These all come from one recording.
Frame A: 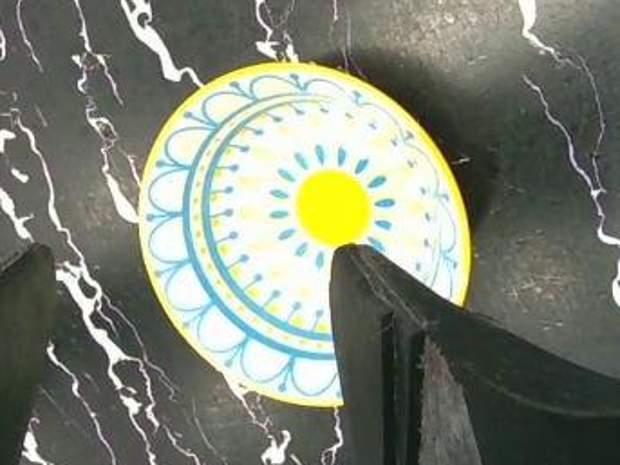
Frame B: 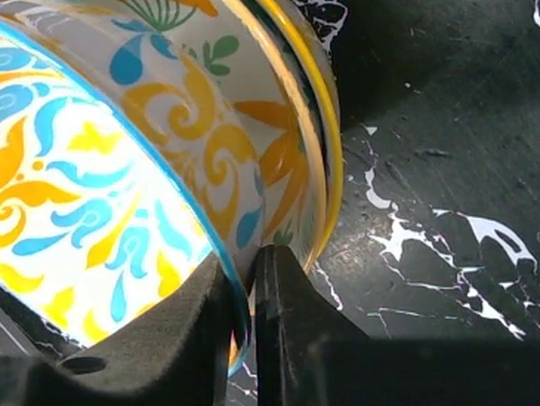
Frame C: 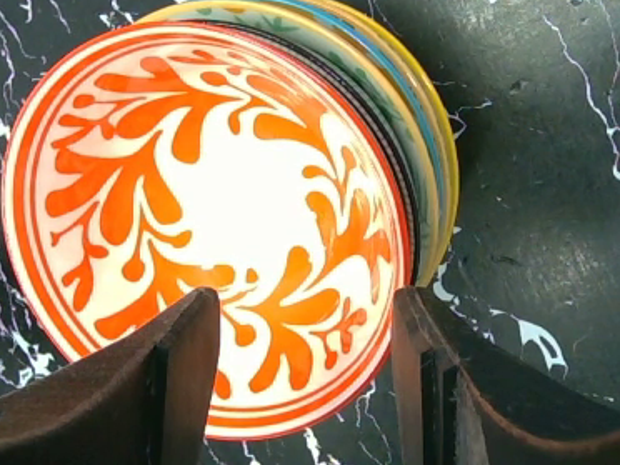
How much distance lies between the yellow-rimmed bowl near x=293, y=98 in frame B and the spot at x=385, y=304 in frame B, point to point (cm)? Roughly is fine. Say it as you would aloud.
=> Thirteen centimetres
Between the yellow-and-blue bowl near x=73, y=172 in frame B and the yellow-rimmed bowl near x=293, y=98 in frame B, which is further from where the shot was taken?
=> The yellow-and-blue bowl
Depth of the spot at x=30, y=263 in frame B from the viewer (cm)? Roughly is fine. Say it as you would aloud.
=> Nineteen centimetres
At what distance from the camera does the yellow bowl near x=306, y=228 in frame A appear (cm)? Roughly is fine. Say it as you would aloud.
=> Twenty-nine centimetres
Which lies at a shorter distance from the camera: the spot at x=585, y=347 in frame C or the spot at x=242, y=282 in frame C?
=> The spot at x=242, y=282 in frame C
